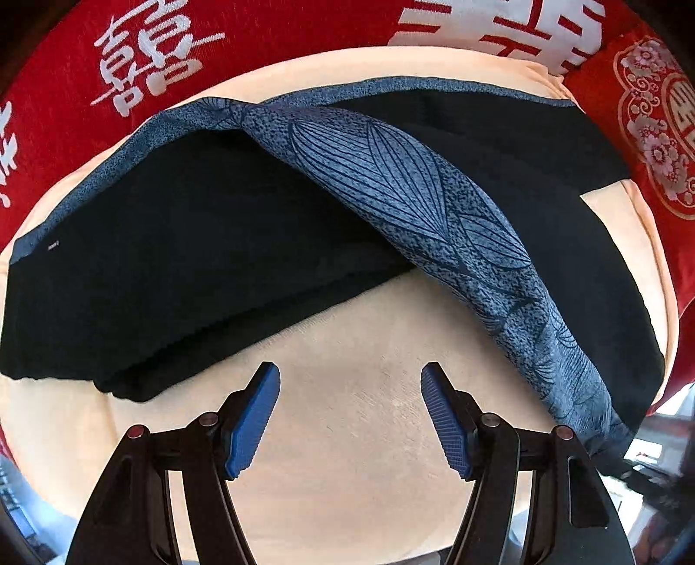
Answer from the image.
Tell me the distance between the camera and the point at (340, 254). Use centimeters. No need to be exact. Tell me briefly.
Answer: Around 15 centimeters.
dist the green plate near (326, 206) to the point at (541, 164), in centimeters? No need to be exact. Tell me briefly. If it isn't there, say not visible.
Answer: not visible
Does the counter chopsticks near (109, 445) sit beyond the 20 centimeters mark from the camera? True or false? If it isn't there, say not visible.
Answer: not visible
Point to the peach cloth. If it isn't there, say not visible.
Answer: (347, 434)
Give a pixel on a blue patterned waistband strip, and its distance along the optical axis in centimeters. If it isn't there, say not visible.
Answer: (416, 204), 13 centimeters
